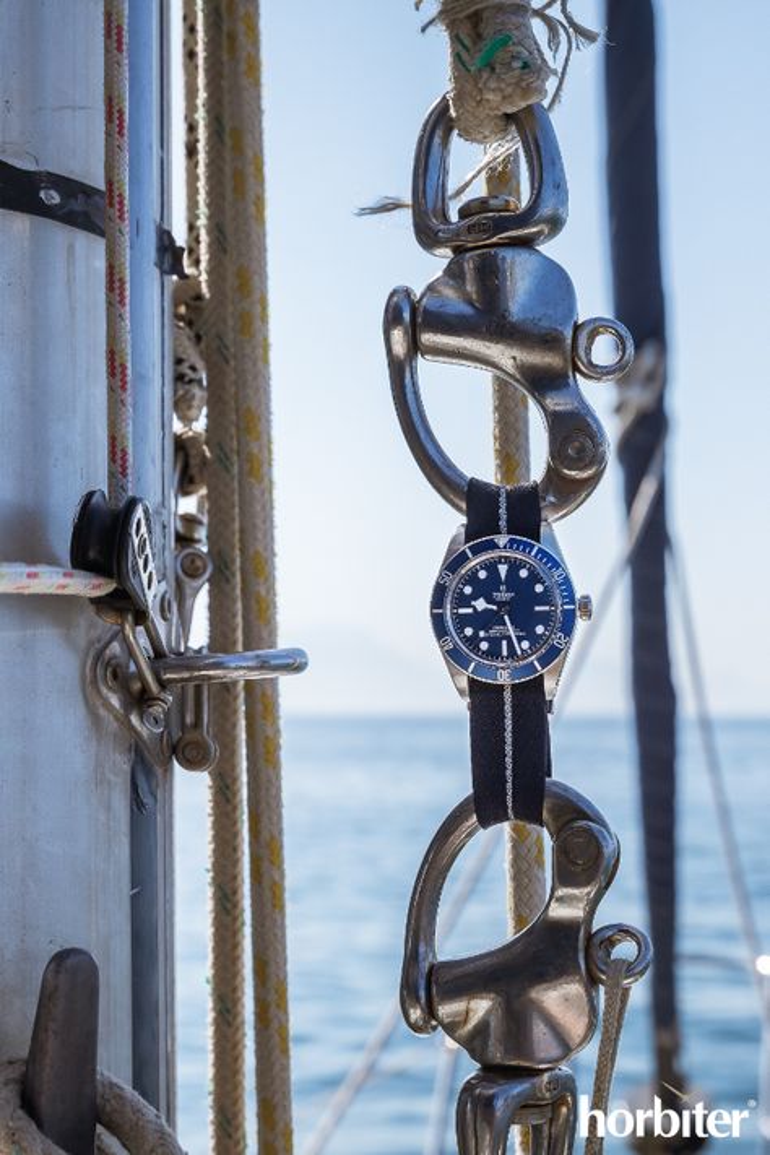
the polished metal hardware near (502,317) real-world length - 5 inches
